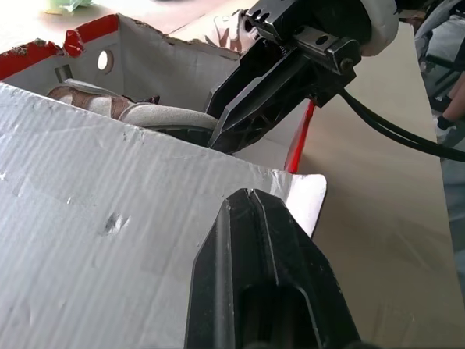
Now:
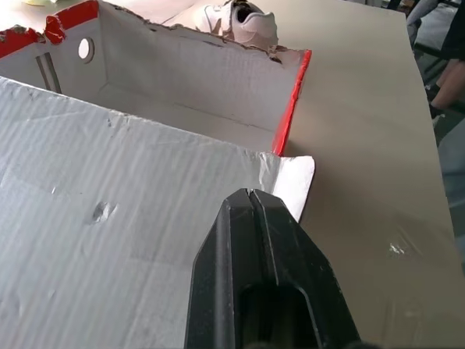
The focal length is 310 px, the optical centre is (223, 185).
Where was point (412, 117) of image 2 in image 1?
[418, 128]
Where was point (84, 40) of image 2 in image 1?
[103, 53]
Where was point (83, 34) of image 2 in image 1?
[102, 47]
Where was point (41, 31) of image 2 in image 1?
[60, 44]
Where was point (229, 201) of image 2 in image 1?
on the gripper
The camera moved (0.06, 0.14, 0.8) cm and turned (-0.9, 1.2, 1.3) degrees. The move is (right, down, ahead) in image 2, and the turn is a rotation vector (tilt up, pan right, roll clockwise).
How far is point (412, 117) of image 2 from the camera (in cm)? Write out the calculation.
Same point in image 1: (418, 128)
Lens distortion: small
Corrected for the turn = (418, 128) rotated by (0.9, -1.2, -1.3) degrees = (408, 119)
Disparity in x = 408 − 412 = -4 px, too small to triangulate
Depth ≈ 34.3 cm
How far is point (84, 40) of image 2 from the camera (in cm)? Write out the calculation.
Same point in image 1: (103, 53)
Lens distortion: small
Corrected for the turn = (103, 53) rotated by (0.9, -1.2, -1.3) degrees = (92, 49)
Disparity in y = 49 − 40 = 9 px, too small to triangulate
Depth ≈ 20.6 cm
